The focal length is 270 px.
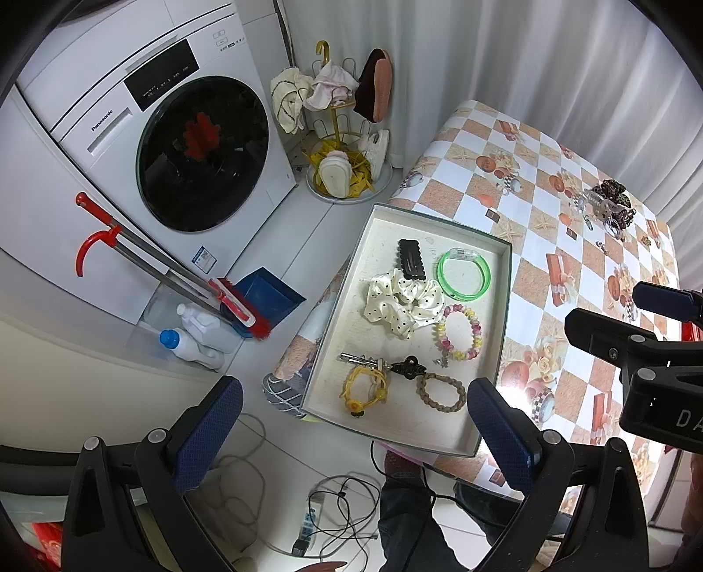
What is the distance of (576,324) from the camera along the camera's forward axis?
98mm

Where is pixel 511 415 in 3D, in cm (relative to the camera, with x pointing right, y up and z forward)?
(5.5, -4.1, 7.8)

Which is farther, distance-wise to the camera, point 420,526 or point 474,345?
point 420,526

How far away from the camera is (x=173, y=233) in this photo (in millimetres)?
674

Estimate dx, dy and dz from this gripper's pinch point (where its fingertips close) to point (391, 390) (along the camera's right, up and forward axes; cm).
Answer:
(4.5, -7.3, 18.4)

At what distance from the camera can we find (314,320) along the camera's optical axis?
1.188 ft

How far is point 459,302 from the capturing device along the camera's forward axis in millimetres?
345

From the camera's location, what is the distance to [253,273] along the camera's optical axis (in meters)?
1.006

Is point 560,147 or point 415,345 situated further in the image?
point 560,147

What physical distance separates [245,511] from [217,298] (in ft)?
2.574

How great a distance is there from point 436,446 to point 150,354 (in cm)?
72.3

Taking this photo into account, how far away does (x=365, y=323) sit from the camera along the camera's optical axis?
344 mm

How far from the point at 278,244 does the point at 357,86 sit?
69.3 cm

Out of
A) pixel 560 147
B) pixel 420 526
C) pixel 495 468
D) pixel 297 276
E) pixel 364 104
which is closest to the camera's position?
pixel 495 468

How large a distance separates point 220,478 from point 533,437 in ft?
3.571

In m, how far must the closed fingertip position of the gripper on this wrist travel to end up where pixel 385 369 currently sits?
0.196

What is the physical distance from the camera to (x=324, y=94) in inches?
26.02

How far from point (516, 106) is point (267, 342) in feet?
3.888

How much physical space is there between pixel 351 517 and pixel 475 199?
0.969 meters

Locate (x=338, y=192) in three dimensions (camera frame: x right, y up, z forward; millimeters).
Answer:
(-65, 449, 1069)

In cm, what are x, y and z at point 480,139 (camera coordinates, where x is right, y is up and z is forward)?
(27.2, 34.7, 46.5)

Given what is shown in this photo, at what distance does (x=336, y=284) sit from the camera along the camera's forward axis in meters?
0.382

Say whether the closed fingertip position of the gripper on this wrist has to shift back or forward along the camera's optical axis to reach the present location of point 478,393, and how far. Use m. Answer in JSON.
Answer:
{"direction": "back", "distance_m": 0.031}

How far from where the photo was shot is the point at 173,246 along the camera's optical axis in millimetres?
698

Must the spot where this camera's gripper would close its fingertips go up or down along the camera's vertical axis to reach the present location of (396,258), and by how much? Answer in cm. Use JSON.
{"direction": "up", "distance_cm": 9.3}

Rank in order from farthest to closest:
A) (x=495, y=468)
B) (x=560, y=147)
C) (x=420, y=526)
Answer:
(x=560, y=147)
(x=420, y=526)
(x=495, y=468)

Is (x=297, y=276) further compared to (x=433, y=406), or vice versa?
(x=297, y=276)
